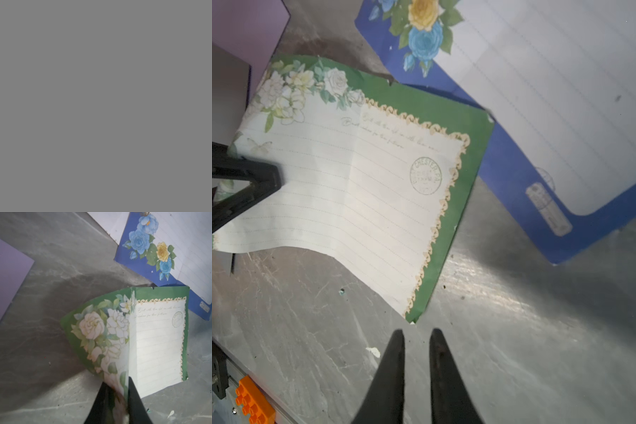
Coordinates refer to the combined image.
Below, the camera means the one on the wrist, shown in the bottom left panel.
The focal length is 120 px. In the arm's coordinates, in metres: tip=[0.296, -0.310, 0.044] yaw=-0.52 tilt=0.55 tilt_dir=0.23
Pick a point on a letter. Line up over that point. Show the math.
Letter: pixel (157, 340)
Going straight down, the gripper lands at: (107, 366)
Error right in the image ~ 0.065 m
Error up in the image ~ 0.017 m
Image right, in the arm's axes = (cos(yaw), sin(yaw)) = (cos(-0.52), sin(-0.52)) = (0.868, -0.497)
Image up, in the arm's axes = (-sin(yaw), cos(yaw)) = (0.497, 0.868)
Move = error right * image right + error up * image up = 0.065 * (0.868, -0.497) + 0.017 * (0.497, 0.868) = (0.065, -0.018) m
Target = tip + move = (0.296, -0.310) + (0.065, -0.018) = (0.361, -0.328) m
Length of the move = sqrt(0.065**2 + (-0.018)**2) = 0.067 m
Already lined up (within 0.02 m)? 0.067 >= 0.02, so no
